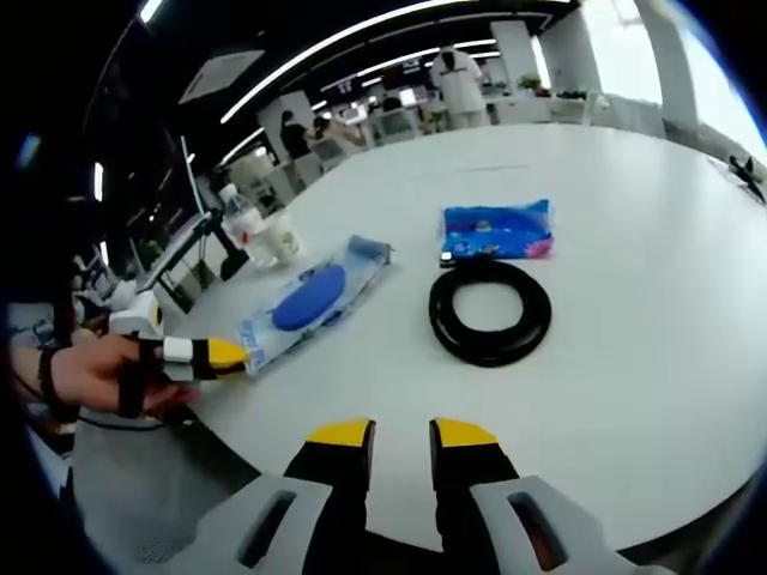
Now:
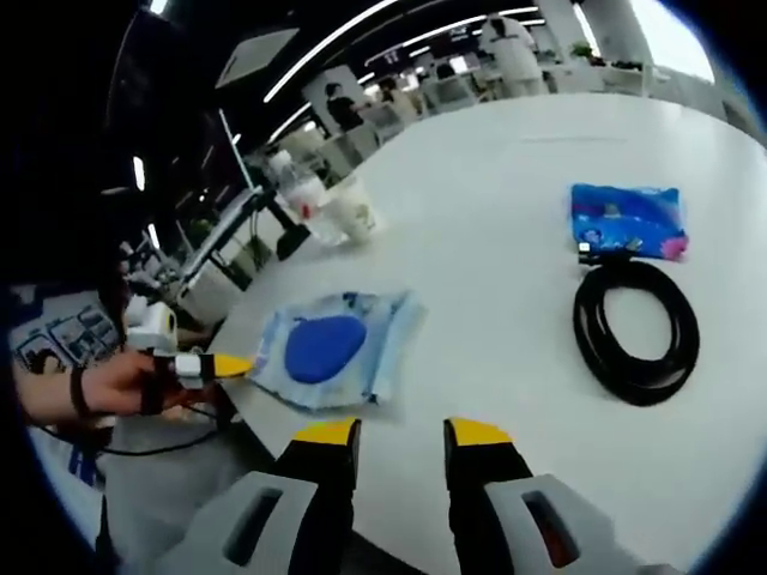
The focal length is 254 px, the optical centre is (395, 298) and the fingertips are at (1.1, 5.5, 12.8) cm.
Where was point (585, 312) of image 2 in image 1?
[437, 303]
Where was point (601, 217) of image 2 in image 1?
[472, 232]
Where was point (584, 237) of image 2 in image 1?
[452, 249]
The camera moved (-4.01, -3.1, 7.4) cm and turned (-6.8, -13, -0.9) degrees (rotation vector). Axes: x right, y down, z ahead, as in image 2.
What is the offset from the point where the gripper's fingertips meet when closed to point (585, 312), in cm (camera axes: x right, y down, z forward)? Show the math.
In image 1: (437, 303)
Lens distortion: too large to triangulate
Depth ≈ 13.7 cm
Right of the camera ≈ 12.9 cm
Down from the camera ≈ 0.9 cm
Offset = (right, down, depth) - fingertips = (12.9, 0.9, 13.7) - (1.1, 5.5, 12.8) = (11.8, -4.6, 0.9) cm
If I closed now, would that point be between the fingertips? no
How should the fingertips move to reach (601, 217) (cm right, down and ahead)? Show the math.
In image 1: (472, 232)
Lens distortion: too large to triangulate
Depth ≈ 17.1 cm
Right of the camera ≈ 19.3 cm
Down from the camera ≈ -7.7 cm
Offset = (right, down, depth) - fingertips = (19.3, -7.7, 17.1) - (1.1, 5.5, 12.8) = (18.2, -13.2, 4.3) cm
If I closed now, would that point be between the fingertips? no
